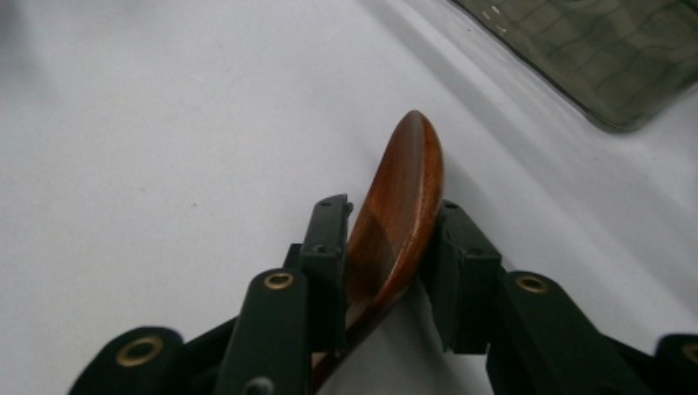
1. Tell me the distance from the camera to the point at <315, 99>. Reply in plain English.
It's roughly 138 millimeters from the lens.
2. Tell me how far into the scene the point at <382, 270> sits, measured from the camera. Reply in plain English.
77 millimeters.
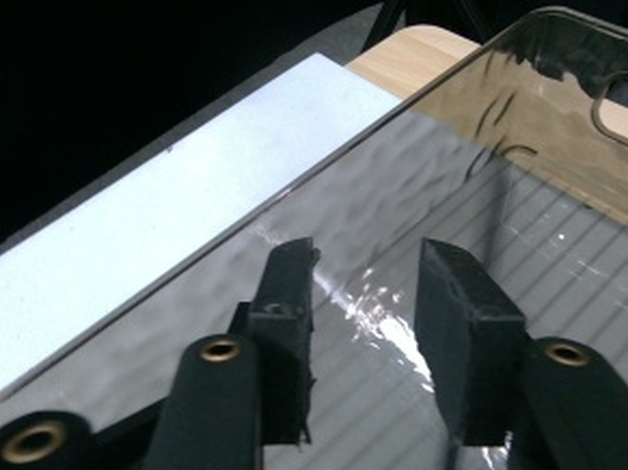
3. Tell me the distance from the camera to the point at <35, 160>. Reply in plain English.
It's roughly 914 millimeters from the lens.
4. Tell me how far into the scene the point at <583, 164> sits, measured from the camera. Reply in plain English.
222 millimeters.
